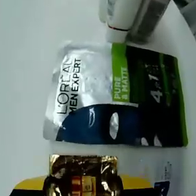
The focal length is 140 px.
(1) Which is at less depth: the spot at pixel (149, 186) or the small gold foil sachet at pixel (83, 184)? Reply in plain English.
Solution: The spot at pixel (149, 186) is nearer the lens.
(2) Say which is nearer to the lens: the spot at pixel (165, 44) or the spot at pixel (101, 194). Reply in plain English.
Solution: The spot at pixel (101, 194) is in front.
(3) Is the camera closer to the spot at pixel (56, 26) than to the spot at pixel (115, 6)? (Y/N)
Solution: N
